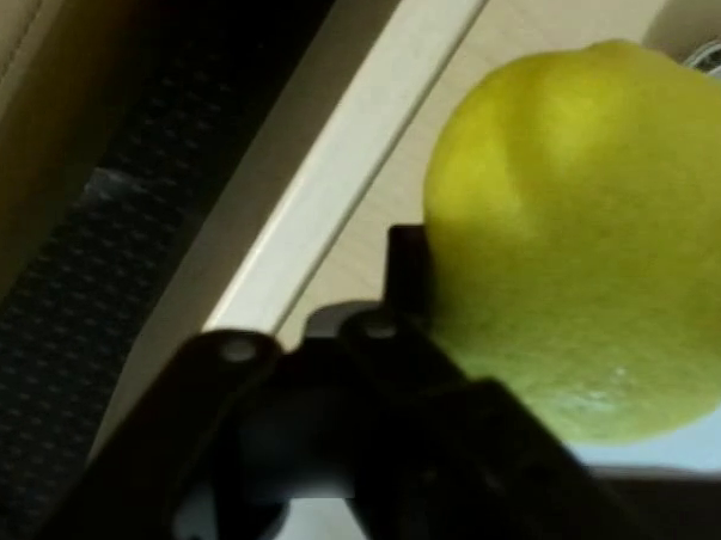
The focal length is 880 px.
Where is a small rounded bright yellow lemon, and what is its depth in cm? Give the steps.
Position in the image: (613, 219)
Edge pixels: (598, 445), (623, 40)
Span in pixels = sqrt((623 - 598)^2 + (445 - 40)^2) = 406 px
Actual span: about 7.0 cm
Distance = focal length * actual span / span in pixels = 880 * 7.0 / 406 = 15.2 cm
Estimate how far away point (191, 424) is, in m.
0.099
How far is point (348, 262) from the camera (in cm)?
24.9
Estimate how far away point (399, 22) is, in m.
0.226
